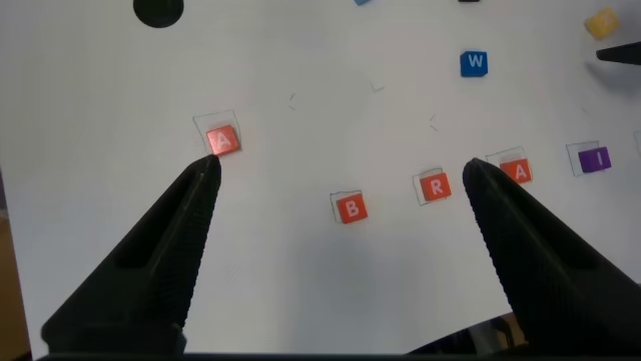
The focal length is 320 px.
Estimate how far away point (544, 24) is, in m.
0.452
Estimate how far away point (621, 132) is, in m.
0.457
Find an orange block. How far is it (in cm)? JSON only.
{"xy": [353, 210], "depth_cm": 38.8}
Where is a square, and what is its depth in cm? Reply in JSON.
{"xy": [473, 58], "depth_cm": 41.9}
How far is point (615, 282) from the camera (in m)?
0.071
